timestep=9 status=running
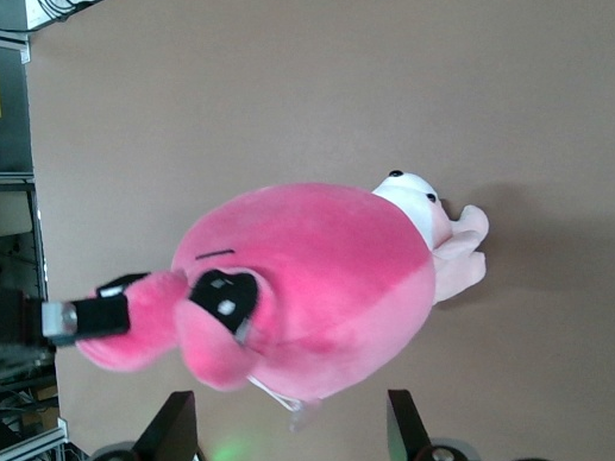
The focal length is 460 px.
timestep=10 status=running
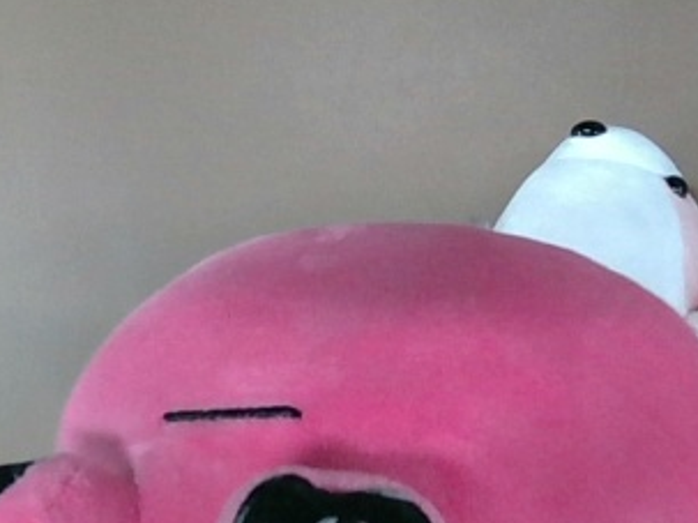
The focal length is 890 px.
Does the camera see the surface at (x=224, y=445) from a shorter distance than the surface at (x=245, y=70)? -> yep
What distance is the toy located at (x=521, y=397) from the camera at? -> It's 17.3 cm away.
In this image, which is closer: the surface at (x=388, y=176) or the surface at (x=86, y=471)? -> I'd say the surface at (x=86, y=471).
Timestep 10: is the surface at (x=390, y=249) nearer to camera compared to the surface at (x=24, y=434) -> yep
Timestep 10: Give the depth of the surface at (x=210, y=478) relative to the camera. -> 16.8 cm or so.
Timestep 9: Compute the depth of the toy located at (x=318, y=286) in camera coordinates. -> Estimated at 24.2 cm.
